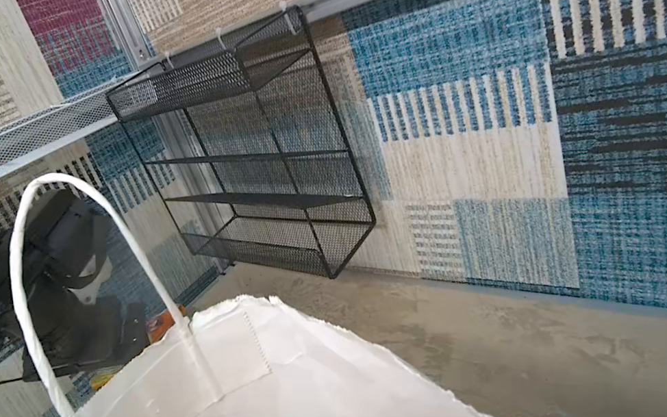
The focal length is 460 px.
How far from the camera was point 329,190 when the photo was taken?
0.716 meters

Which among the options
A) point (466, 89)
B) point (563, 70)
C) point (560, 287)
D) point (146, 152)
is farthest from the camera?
point (146, 152)

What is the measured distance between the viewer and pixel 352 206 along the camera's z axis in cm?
69.3

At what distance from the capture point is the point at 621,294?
1.888 feet

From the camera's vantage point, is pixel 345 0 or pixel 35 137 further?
pixel 35 137

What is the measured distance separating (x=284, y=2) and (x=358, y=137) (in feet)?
0.659

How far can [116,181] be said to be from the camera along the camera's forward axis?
0.791 meters

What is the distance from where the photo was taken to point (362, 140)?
666 millimetres

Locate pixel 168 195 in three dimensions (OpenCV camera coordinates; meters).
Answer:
(-0.328, -0.024, 0.876)

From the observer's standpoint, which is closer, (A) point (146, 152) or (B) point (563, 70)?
(B) point (563, 70)

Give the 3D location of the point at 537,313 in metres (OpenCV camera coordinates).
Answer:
(0.226, 0.112, 0.568)

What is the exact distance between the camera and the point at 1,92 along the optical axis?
0.643 meters

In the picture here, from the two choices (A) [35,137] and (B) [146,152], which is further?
(B) [146,152]

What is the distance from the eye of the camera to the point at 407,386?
21.7 cm

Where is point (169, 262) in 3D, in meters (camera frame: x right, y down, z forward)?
(-0.329, 0.101, 0.881)

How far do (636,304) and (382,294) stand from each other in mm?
286

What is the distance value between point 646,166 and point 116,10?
0.797 m

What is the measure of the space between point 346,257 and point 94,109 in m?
0.474

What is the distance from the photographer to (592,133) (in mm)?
514

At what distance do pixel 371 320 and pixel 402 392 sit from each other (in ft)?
1.382

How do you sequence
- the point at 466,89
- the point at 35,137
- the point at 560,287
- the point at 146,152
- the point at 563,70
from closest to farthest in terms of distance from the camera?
the point at 563,70
the point at 466,89
the point at 560,287
the point at 35,137
the point at 146,152

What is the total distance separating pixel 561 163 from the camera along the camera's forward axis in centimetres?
54.4

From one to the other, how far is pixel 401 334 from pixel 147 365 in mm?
399
